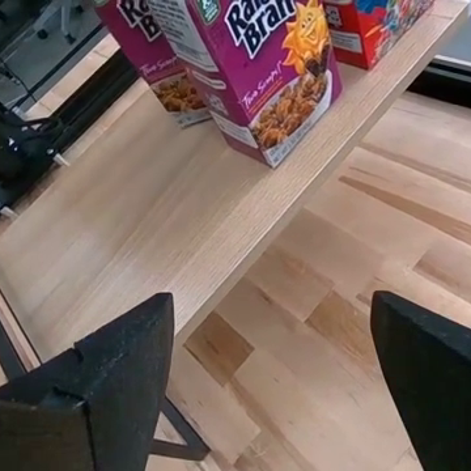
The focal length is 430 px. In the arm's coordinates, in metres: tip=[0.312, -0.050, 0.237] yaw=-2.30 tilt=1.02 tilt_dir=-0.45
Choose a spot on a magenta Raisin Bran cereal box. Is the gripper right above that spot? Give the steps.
Magenta Raisin Bran cereal box: at (250, 45)
Where the gripper would land: (397, 442)
Error right in the image: about -0.011 m
Error up in the image: about 0.151 m
Image right, in the arm's axes = (cos(yaw), sin(yaw)) = (cos(-2.30), sin(-2.30)) = (-0.666, -0.746)
Image up, in the arm's axes = (-sin(yaw), cos(yaw)) = (0.746, -0.666)
Move = error right * image right + error up * image up = -0.011 * (-0.666, -0.746) + 0.151 * (0.746, -0.666) = (0.120, -0.092) m
Goal = tip + move = (0.312, -0.050) + (0.120, -0.092) = (0.432, -0.142) m
Length of the move = sqrt(0.120^2 + (-0.092)^2) = 0.151 m
Lined up (within 0.02 m)? 0.151 >= 0.02, so no
